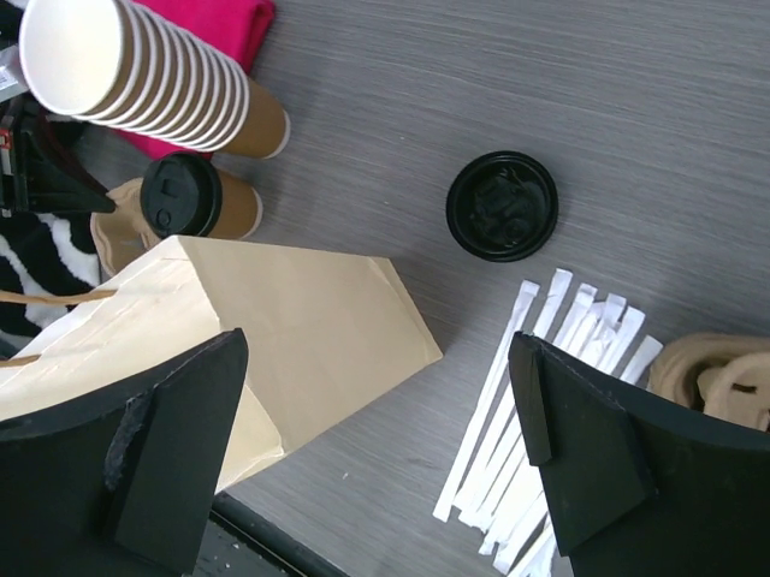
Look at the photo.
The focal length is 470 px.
Query: How much further along its pointing direction must the tool tip go to reach the level of the tan paper bag seen at (332,325)?
Result: Approximately 87 millimeters.
Query: Sideways distance, fingertips to the tan paper bag seen at (332,325)?
Result: Something like 31 millimeters left.
